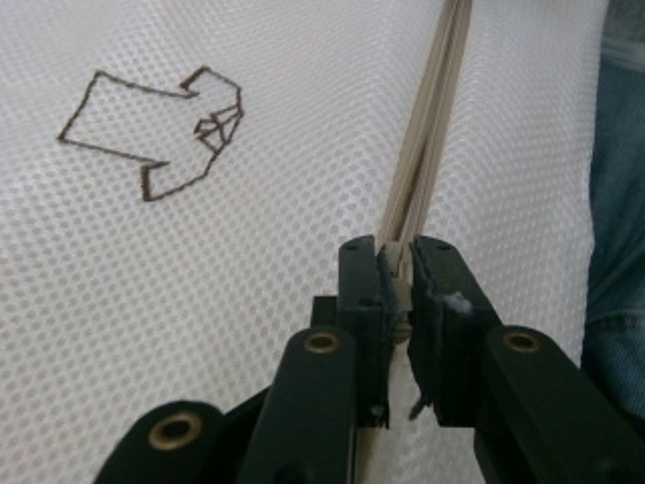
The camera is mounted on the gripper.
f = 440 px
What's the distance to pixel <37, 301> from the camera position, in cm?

14.8cm

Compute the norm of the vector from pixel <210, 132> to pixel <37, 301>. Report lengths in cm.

8.5cm

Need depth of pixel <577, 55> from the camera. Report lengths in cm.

18.5cm

